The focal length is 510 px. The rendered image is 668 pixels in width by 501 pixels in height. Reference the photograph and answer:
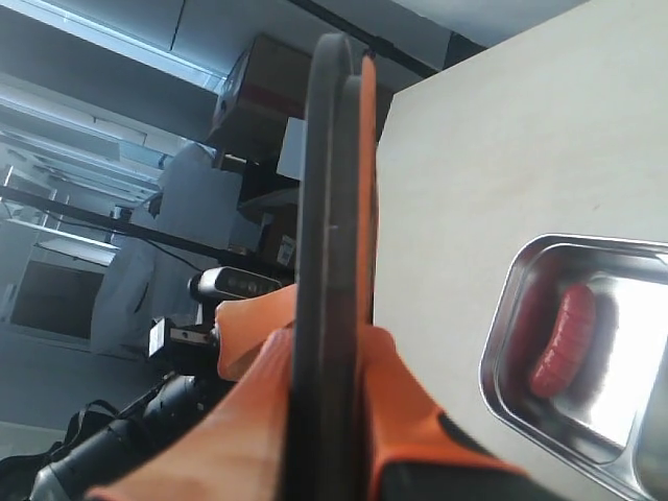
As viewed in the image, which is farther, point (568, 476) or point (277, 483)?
point (568, 476)

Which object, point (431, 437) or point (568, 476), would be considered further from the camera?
point (568, 476)

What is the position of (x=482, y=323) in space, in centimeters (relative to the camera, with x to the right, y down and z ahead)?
(15.9, 10.0, 54.6)

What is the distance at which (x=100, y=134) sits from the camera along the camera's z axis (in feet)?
14.127

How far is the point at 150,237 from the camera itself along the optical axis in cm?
153.1

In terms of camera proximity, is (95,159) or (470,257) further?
(95,159)

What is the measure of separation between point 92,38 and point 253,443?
2627 millimetres

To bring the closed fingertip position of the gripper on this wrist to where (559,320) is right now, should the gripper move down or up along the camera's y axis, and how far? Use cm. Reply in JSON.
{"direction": "down", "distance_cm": 4.3}

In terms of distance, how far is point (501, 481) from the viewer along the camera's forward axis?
6.3cm

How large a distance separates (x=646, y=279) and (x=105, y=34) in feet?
7.941

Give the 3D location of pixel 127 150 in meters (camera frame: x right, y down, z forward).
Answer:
(-1.766, -0.674, 4.472)

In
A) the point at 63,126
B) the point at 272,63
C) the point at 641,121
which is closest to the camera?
the point at 641,121

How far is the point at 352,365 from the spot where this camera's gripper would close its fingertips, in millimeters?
33

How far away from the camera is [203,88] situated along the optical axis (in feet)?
8.213

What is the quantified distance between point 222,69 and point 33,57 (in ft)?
3.774

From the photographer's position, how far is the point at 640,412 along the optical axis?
12.51 inches

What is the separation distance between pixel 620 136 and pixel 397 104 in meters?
0.514

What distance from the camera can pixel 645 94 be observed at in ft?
1.486

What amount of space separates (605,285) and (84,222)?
1415 mm

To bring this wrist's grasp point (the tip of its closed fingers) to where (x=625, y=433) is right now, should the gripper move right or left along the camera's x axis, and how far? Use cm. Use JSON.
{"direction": "right", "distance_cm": 21.1}

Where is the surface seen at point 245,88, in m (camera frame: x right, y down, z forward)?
(-0.314, -0.511, 1.874)

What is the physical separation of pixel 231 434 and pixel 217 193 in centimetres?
209.4

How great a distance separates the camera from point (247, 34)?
6.540 ft

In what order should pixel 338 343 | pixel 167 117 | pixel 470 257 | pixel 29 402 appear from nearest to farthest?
1. pixel 338 343
2. pixel 470 257
3. pixel 29 402
4. pixel 167 117

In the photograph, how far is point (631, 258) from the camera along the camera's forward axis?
371mm

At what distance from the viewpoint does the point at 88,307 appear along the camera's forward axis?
8.480 ft

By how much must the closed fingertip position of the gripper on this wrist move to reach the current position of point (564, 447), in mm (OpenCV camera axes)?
(160, 119, 238)
